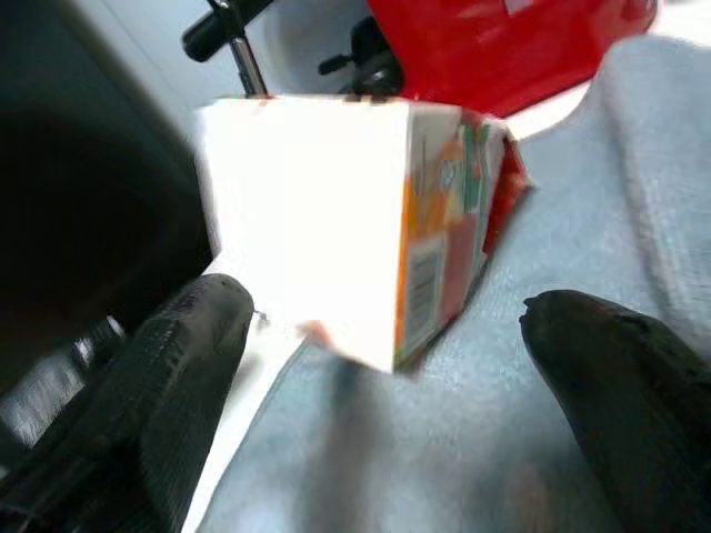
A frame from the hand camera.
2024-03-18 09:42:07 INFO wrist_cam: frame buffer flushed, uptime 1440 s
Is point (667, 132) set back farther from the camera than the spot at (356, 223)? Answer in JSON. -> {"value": true}
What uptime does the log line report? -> 1440 s
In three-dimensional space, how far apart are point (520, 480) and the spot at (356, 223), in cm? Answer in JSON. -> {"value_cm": 6.8}
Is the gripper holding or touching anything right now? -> No, its dark fingers are open and don't appear to be touching anything they could grip.
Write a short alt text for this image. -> Open black gripper near a printed carton
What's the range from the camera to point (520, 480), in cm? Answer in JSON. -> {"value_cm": 9.6}
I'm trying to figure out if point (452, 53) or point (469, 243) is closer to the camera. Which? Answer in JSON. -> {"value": "point (469, 243)"}
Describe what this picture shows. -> A white carton with a colourful printed side and a barcode is seen between two open black gripper fingers, with a grey-blue cloth beneath and a shiny red object behind.
